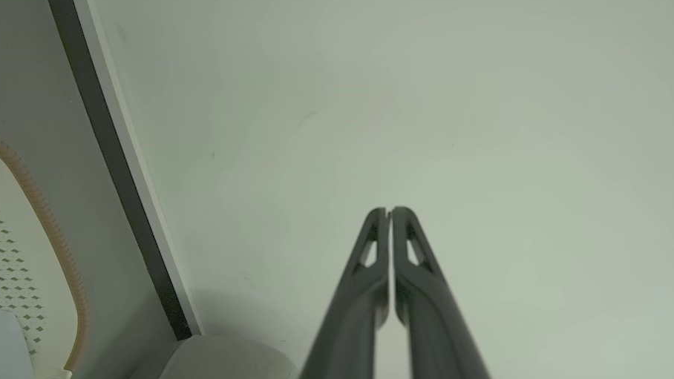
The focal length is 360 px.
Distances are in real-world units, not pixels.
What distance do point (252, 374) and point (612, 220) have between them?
28.67 inches

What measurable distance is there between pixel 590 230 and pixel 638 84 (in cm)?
27.9

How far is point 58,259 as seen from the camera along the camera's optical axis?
42.9cm

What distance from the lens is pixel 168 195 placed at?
0.72 meters

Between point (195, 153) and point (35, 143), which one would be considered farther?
point (195, 153)

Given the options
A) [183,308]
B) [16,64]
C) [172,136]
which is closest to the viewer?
[16,64]

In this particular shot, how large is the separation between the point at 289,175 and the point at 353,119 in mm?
157

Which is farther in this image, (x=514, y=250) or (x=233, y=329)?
(x=233, y=329)

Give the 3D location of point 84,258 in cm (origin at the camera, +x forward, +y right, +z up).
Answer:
(65.2, -42.1, -11.6)

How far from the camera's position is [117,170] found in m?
0.70

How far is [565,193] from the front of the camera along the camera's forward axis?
0.61 metres

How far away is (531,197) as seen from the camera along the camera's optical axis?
624mm

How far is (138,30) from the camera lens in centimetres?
57.8

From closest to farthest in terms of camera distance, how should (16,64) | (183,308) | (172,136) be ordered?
(16,64), (172,136), (183,308)

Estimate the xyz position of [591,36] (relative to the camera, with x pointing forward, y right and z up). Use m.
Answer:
(0.486, 0.376, 0.228)

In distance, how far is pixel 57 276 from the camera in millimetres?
438

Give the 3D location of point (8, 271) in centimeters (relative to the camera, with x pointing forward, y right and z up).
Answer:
(43.8, -36.9, -9.3)

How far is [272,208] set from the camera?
702mm

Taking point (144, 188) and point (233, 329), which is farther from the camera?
point (233, 329)

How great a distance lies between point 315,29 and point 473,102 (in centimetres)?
27.0

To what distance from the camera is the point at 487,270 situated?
713mm

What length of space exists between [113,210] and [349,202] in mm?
438

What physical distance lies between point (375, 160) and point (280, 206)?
202mm
